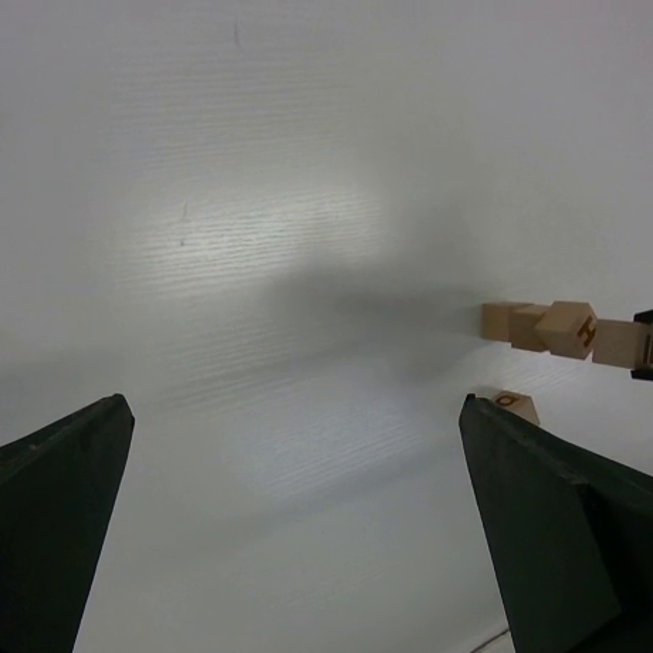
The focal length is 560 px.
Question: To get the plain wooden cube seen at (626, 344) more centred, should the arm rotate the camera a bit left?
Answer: no

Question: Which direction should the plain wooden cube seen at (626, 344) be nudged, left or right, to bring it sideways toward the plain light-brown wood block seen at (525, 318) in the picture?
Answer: left

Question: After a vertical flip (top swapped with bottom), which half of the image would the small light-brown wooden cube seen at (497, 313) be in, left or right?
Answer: right

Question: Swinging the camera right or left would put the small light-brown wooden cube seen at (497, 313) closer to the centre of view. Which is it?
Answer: right

